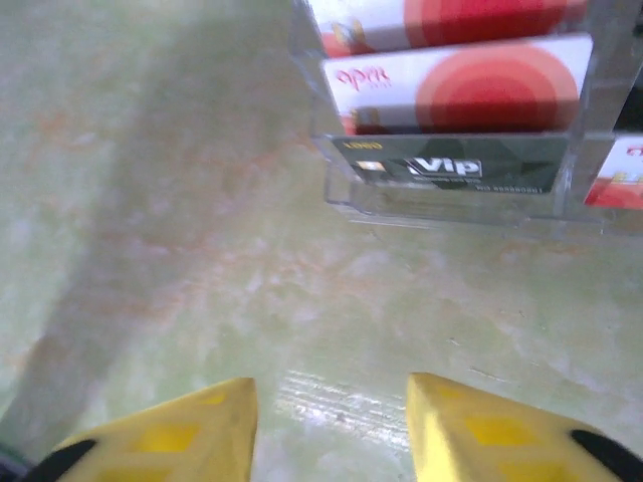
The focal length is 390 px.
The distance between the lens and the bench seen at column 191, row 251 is 26.0 centimeters.
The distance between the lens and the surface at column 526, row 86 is 12.7 centimeters.
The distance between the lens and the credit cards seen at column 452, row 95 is 13.9 centimeters.
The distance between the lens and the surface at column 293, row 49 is 22.8 centimeters.
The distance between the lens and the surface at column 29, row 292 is 33.4 centimeters.
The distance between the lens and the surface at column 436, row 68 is 13.2 centimeters.
